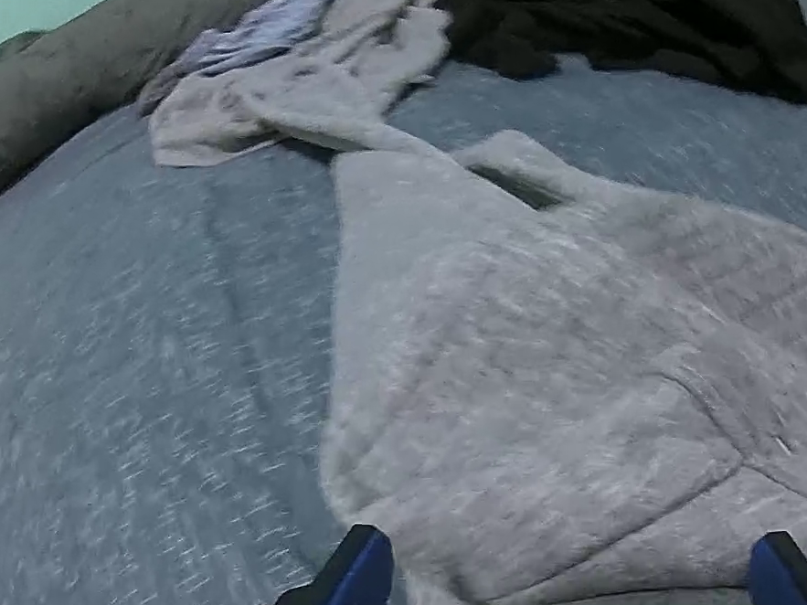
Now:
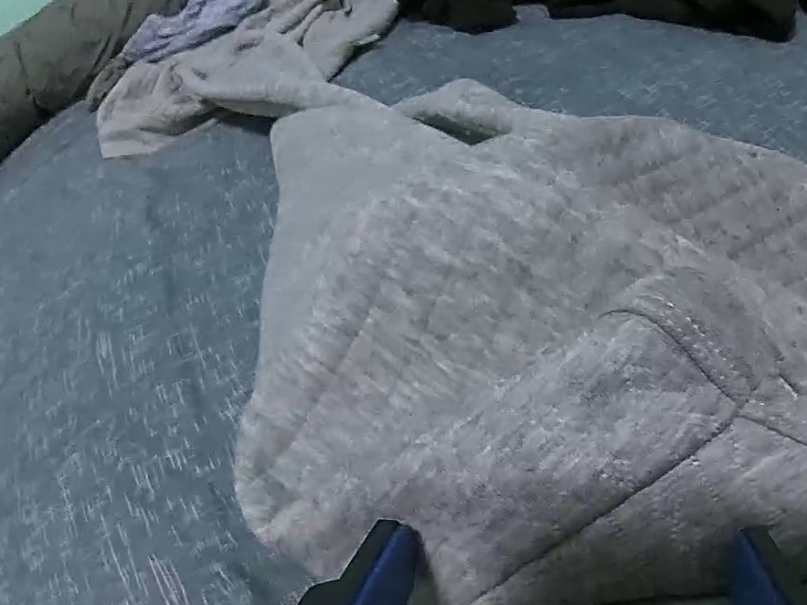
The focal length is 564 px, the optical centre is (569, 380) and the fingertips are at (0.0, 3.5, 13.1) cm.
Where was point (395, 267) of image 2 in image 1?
[471, 312]
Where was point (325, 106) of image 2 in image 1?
[392, 150]
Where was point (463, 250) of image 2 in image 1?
[531, 304]
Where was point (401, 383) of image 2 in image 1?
[471, 406]
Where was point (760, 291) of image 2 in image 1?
[763, 352]
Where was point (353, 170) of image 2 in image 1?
[419, 216]
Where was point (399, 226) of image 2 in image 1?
[476, 278]
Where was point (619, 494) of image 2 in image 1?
[649, 515]
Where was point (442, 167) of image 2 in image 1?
[514, 232]
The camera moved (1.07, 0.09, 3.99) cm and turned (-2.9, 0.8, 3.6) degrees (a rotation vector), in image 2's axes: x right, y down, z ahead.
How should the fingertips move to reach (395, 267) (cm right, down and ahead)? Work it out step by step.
In image 1: (471, 312)
Lens distortion: too large to triangulate
Depth by eye ≈ 15.4 cm
Right of the camera ≈ -5.0 cm
Down from the camera ≈ -3.2 cm
Offset = (right, down, depth) − fingertips = (-5.0, -3.2, 15.4) − (0.0, 3.5, 13.1) = (-5.0, -6.7, 2.3) cm
Between the fingers? no
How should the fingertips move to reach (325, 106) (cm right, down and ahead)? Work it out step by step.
In image 1: (392, 150)
Lens distortion: too large to triangulate
Depth by eye ≈ 25.2 cm
Right of the camera ≈ -12.8 cm
Down from the camera ≈ -14.5 cm
Offset = (right, down, depth) − fingertips = (-12.8, -14.5, 25.2) − (0.0, 3.5, 13.1) = (-12.8, -18.0, 12.1) cm
Between the fingers? no
